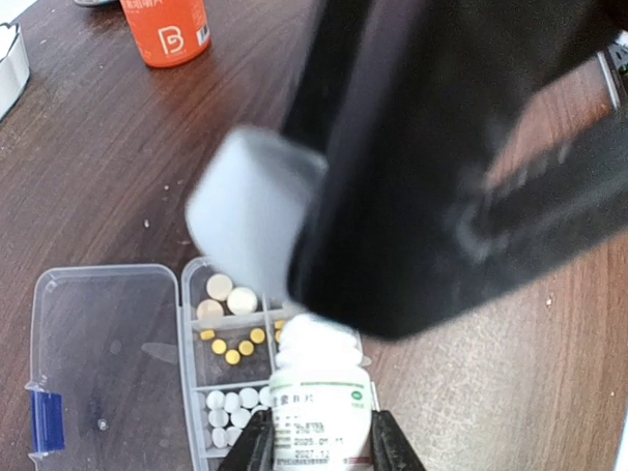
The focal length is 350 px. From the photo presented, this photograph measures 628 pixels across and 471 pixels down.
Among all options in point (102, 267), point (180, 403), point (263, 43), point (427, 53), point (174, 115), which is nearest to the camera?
point (427, 53)

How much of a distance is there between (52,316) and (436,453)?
190mm

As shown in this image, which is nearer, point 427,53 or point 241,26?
point 427,53

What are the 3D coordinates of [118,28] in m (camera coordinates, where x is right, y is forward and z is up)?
(-0.176, 0.244, 0.188)

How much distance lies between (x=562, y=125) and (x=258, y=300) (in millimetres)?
235

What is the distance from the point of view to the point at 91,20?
0.843ft

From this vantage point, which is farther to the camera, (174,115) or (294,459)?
(174,115)

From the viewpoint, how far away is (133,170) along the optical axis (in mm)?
174

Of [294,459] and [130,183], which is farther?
[130,183]

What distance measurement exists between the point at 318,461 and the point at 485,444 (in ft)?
0.312

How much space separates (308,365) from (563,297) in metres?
0.144

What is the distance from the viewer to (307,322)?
3.74 inches

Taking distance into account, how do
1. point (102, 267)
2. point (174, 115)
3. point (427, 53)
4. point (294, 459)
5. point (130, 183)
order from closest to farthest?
1. point (427, 53)
2. point (294, 459)
3. point (102, 267)
4. point (130, 183)
5. point (174, 115)

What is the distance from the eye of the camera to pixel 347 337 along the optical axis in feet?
0.308

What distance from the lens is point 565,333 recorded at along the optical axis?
138mm

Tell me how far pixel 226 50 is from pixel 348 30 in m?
0.216

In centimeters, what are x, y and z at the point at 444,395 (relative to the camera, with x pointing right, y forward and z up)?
(5.4, 12.8, -6.7)

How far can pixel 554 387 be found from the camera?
0.127 meters

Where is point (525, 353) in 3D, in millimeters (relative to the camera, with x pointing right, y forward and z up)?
(98, 135, -54)

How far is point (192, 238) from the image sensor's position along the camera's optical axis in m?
0.157

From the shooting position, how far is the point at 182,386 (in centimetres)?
12.5

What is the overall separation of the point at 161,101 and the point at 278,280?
0.208m

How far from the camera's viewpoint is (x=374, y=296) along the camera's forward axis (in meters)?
0.031
